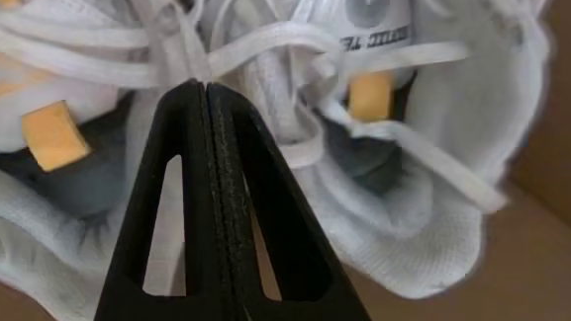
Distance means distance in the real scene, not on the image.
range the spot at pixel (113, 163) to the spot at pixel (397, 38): 4 inches
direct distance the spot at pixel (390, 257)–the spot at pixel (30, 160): 5 inches
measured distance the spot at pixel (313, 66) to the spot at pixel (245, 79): 1 inch
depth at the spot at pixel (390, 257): 8 inches
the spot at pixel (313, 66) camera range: 7 inches
